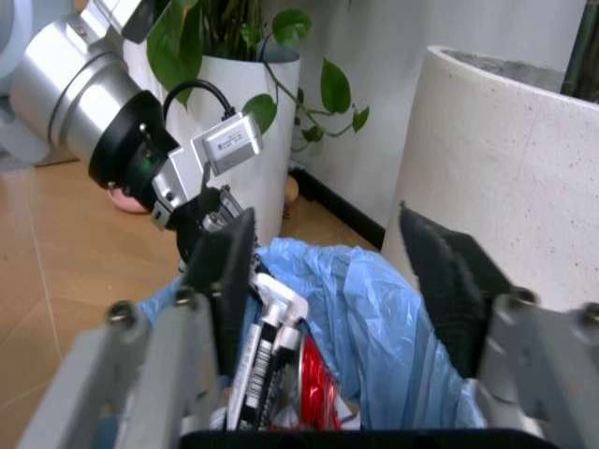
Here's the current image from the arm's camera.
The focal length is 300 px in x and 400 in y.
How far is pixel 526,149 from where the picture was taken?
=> Around 22.7 cm.
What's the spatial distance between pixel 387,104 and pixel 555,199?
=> Around 73.3 cm.
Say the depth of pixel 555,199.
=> Around 21.7 cm.
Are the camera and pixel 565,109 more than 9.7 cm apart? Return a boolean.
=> True
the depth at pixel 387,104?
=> Around 89.8 cm.
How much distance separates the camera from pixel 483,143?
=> Around 25.4 cm.
